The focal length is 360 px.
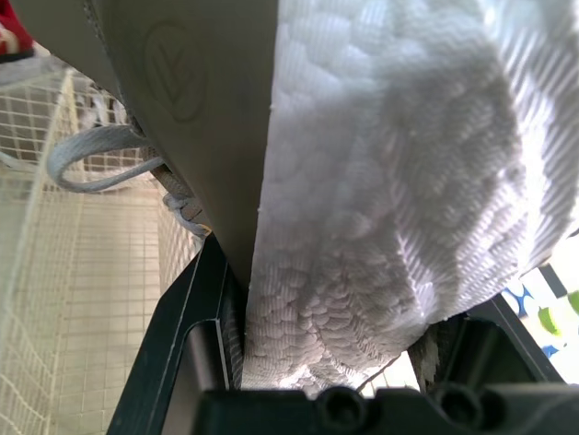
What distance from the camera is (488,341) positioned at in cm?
6.3

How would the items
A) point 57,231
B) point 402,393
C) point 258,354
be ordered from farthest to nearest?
point 57,231
point 258,354
point 402,393

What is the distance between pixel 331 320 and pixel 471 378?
2.8 centimetres

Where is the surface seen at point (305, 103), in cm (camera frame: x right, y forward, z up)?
(0.3, 5.9, 1.9)

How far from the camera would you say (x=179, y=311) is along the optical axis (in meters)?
0.06

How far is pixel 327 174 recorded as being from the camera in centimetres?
6.3

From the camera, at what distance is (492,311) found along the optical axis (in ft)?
0.21

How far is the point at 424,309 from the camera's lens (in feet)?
0.21

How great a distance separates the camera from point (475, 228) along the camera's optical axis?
0.07 meters

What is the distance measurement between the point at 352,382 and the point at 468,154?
2.46 inches

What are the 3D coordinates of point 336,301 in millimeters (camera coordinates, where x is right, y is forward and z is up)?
(8, 63, -15)

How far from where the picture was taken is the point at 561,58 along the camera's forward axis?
5.3 centimetres

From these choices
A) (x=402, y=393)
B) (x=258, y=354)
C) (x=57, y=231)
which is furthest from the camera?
(x=57, y=231)

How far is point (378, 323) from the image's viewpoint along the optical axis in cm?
6.6

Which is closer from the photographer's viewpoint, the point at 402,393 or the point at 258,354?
the point at 402,393

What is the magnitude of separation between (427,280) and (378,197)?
1.7 centimetres

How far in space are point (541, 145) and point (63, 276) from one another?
36.2 centimetres

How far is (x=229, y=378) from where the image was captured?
2.73 inches

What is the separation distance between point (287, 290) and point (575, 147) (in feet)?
0.18

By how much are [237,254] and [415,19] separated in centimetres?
4.9

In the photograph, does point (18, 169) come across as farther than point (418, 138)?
Yes

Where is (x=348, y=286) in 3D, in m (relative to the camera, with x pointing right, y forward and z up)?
(0.010, 0.061, -0.012)

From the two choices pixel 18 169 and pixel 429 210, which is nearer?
pixel 429 210
